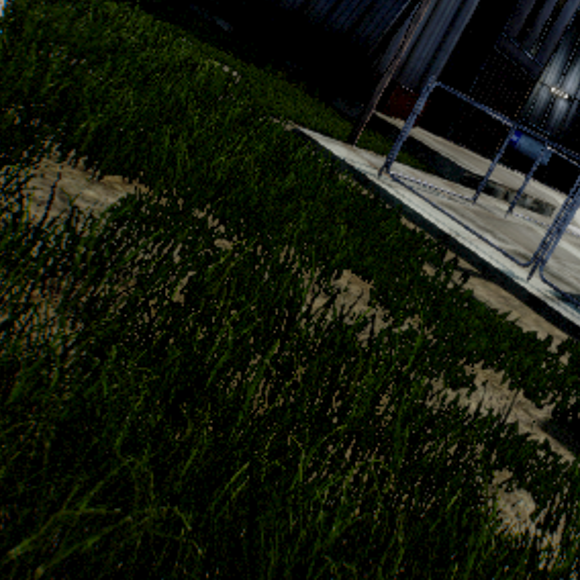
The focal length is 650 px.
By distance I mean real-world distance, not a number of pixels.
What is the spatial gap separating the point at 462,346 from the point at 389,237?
2283 millimetres

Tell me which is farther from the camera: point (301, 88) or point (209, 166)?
point (301, 88)

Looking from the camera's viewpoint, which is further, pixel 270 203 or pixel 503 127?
pixel 503 127

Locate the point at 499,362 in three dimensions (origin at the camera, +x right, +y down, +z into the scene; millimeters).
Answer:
(2030, 725, 6303)

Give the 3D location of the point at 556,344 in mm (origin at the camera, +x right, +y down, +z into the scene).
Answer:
(3464, 751, 8288)

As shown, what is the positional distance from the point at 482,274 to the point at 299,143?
143 inches

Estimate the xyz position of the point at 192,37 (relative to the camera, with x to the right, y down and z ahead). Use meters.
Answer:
(-2.85, -7.36, 19.23)

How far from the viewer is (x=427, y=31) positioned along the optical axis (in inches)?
892

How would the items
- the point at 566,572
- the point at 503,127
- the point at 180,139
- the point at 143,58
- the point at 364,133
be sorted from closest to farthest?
the point at 566,572, the point at 180,139, the point at 143,58, the point at 364,133, the point at 503,127

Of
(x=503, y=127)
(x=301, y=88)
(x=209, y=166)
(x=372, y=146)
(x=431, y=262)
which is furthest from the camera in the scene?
(x=503, y=127)

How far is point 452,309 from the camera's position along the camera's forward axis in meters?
6.86

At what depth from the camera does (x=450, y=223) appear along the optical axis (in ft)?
38.1

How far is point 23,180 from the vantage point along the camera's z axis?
5477 mm

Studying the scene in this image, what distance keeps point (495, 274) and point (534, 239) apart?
5.85m

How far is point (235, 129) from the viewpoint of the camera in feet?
30.7

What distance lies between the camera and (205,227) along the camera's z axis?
6.10 m

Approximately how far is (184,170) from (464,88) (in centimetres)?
2237

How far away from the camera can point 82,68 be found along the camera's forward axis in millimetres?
8253

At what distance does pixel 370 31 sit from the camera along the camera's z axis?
21535 millimetres

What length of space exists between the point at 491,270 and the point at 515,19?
19357 millimetres

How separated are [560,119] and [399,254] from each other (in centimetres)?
4080

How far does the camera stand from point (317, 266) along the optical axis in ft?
20.9

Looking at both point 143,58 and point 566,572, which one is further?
point 143,58
